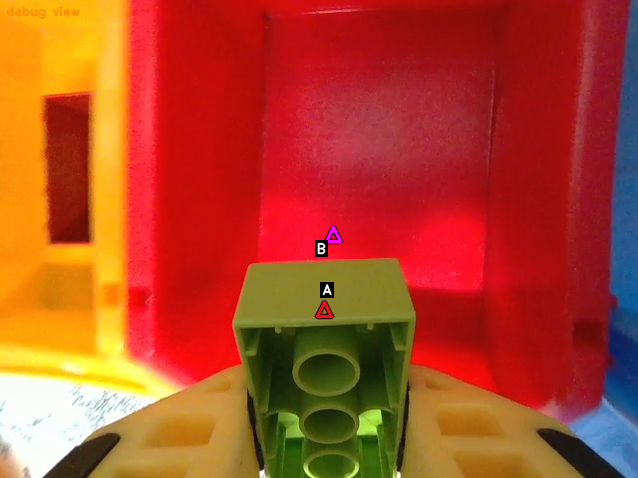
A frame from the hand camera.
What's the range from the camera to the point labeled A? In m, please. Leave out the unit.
0.069
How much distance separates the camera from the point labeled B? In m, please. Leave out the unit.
0.173
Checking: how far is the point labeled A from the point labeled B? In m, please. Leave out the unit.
0.105
